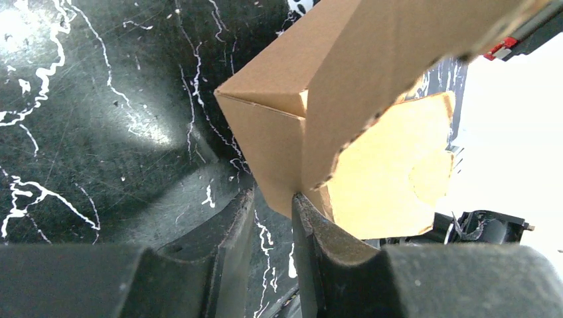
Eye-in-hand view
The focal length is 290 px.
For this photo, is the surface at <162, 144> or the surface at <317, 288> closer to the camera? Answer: The surface at <317, 288>.
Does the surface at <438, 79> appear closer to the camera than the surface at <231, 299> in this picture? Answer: Nope.
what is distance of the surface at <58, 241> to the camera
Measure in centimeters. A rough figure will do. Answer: About 13 cm.
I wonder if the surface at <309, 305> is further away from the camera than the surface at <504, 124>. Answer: Nope.
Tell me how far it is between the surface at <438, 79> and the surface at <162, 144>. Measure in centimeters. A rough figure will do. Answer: About 45 cm.
